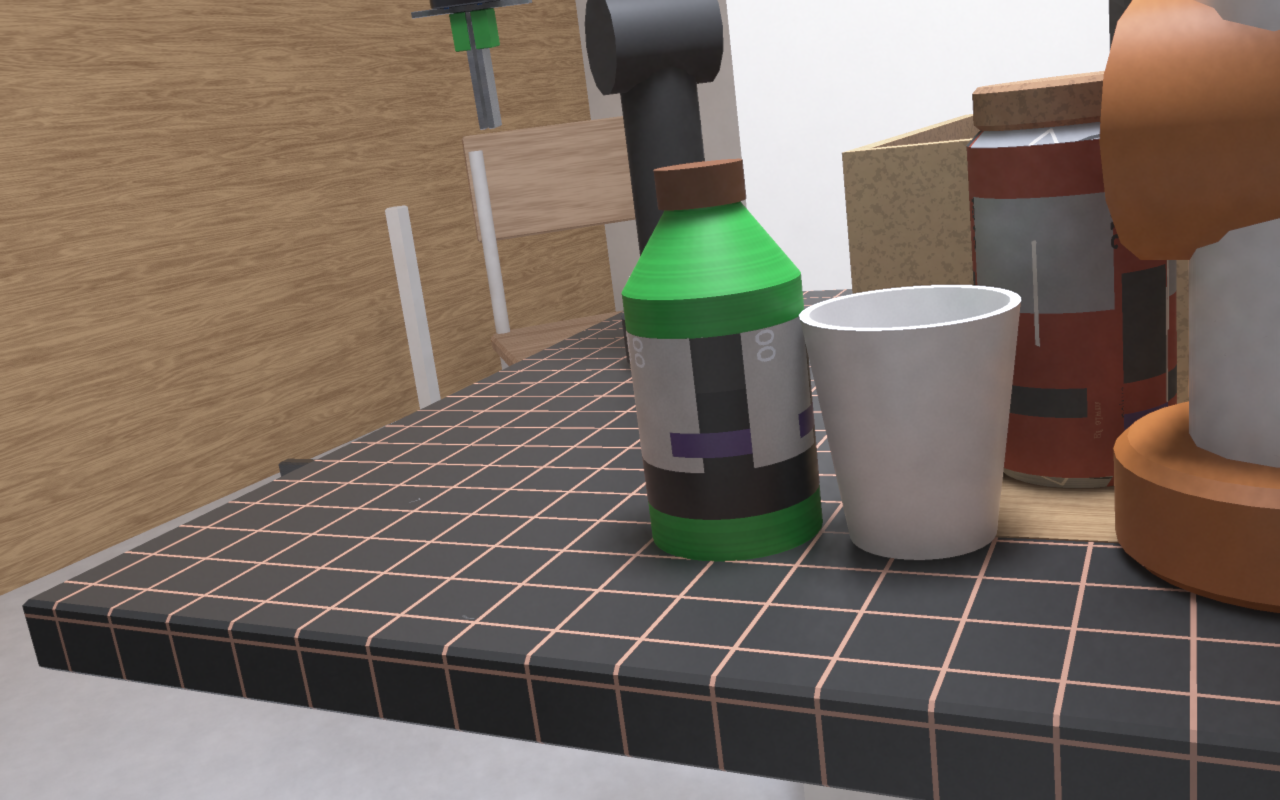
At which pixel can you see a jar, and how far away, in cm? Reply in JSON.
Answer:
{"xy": [1065, 282], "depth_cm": 38.4}

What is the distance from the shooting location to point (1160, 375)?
1.297ft

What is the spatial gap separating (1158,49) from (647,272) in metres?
0.162

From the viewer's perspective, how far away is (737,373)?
0.368m

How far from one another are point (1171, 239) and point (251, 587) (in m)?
0.325

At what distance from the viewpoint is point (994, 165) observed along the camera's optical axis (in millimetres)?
391

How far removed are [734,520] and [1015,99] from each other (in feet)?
0.554

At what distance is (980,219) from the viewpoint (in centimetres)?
40.4

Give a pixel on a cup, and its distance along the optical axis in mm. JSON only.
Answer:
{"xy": [916, 412], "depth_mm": 345}

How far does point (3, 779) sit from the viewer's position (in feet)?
5.682

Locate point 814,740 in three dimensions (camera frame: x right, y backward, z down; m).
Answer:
(0.046, -0.299, 0.089)

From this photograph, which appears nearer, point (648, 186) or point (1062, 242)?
point (1062, 242)

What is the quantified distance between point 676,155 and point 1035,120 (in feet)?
0.944

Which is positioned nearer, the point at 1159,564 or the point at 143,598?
the point at 1159,564

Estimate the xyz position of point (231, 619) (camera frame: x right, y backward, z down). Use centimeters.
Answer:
(-13.9, -38.8, 7.5)

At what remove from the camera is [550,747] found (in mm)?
1629

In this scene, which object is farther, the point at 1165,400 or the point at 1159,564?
the point at 1165,400

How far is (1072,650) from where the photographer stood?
299 mm

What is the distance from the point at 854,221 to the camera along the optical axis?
0.506m
